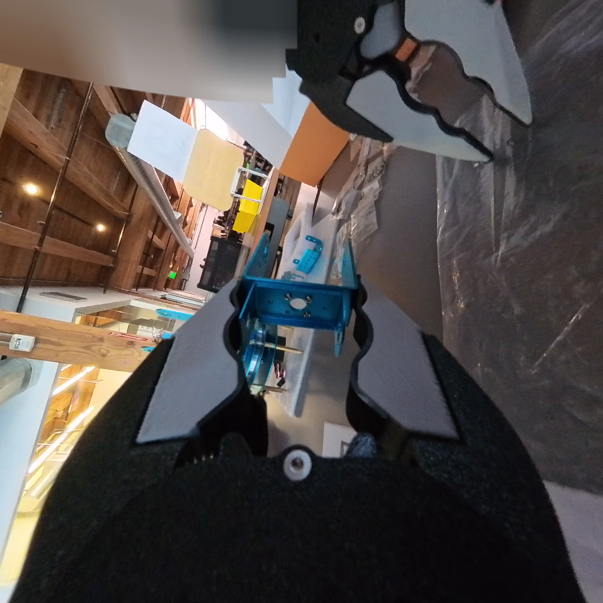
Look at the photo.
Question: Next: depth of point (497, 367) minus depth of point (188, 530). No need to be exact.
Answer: ~9 centimeters

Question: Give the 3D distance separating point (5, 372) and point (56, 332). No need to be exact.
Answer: ~136 centimeters

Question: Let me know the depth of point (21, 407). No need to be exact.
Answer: ~321 centimeters

